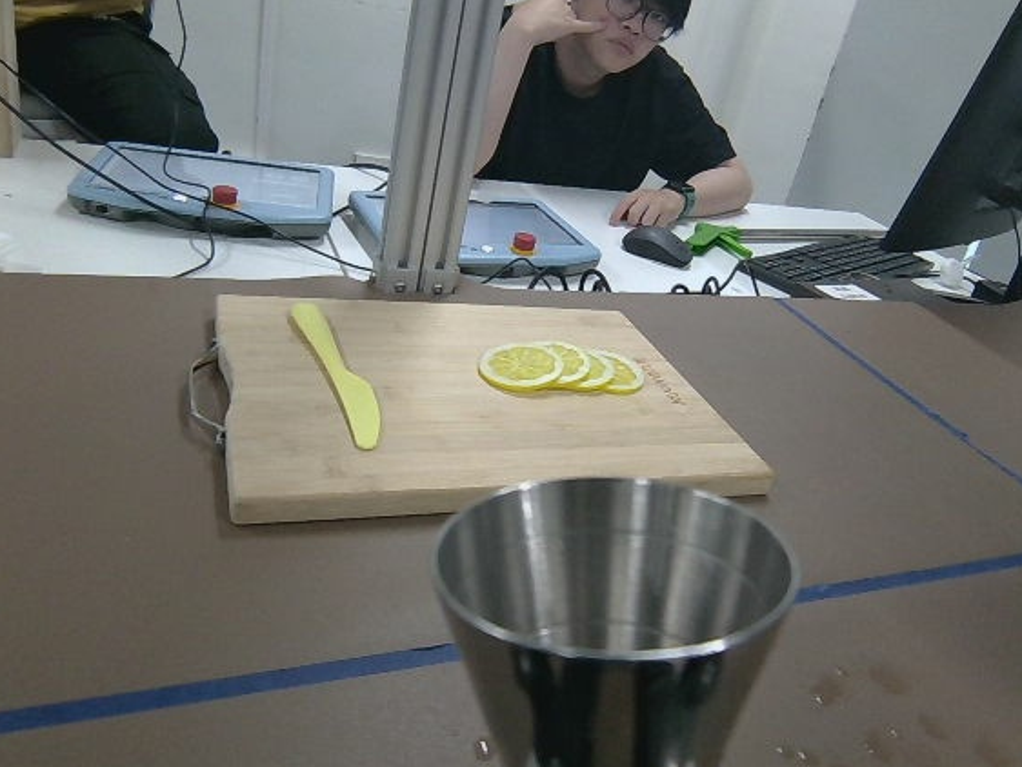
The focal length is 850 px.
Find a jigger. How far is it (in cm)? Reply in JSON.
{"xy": [615, 606], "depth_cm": 14.6}
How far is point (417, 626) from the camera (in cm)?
39.0
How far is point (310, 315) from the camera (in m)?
0.587
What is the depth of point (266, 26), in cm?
229.4
